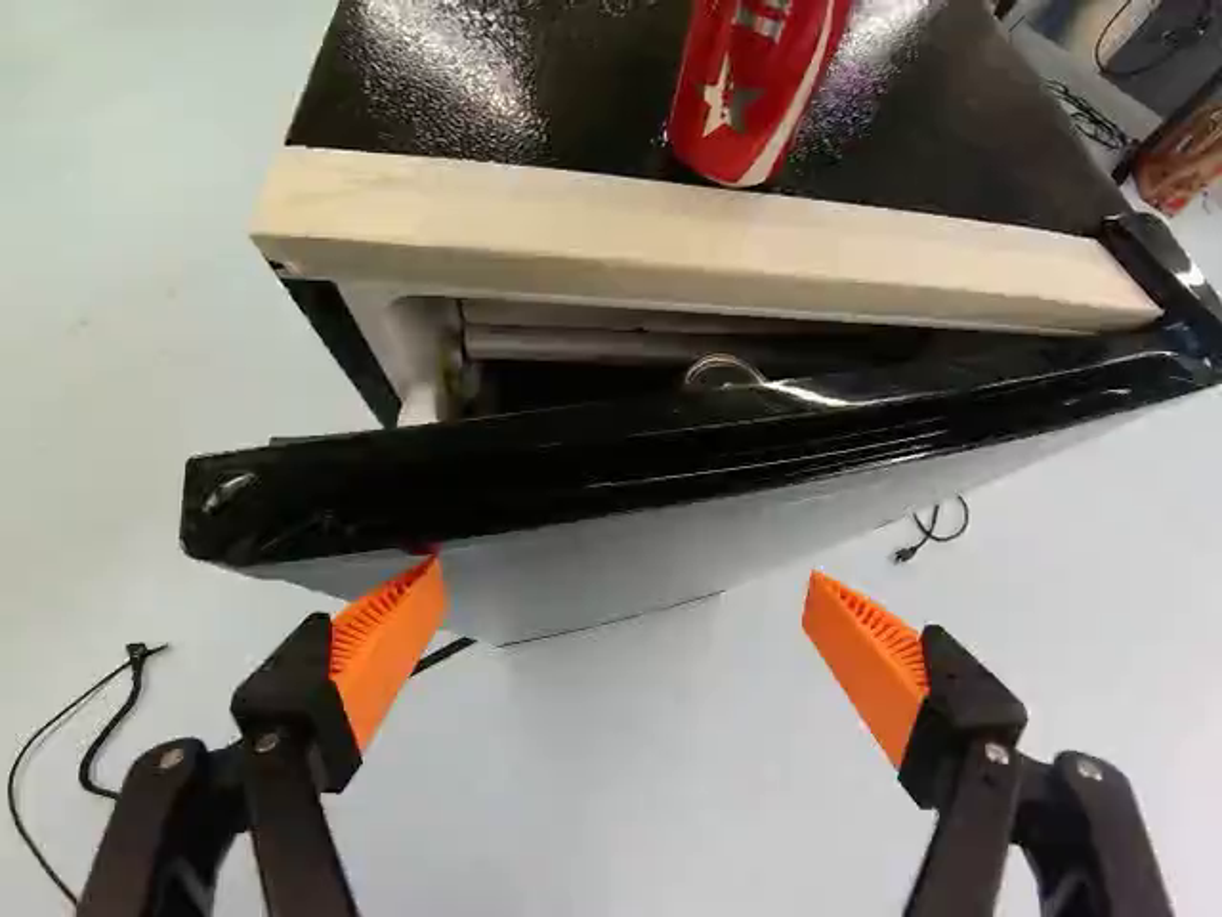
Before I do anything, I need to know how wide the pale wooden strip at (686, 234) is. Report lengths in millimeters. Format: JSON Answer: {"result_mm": 59}
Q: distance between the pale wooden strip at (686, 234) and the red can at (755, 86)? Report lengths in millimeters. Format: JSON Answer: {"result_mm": 58}
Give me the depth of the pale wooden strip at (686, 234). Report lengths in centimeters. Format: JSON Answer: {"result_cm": 20.7}
